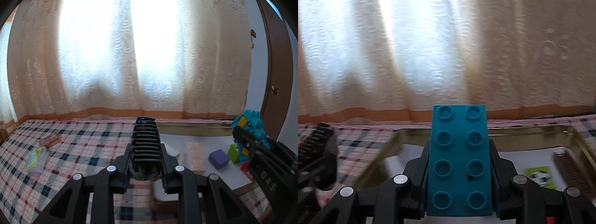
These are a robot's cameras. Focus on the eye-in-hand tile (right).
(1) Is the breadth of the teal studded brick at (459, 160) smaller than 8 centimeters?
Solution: yes
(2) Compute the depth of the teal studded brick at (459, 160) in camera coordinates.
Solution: Around 8.8 centimeters.
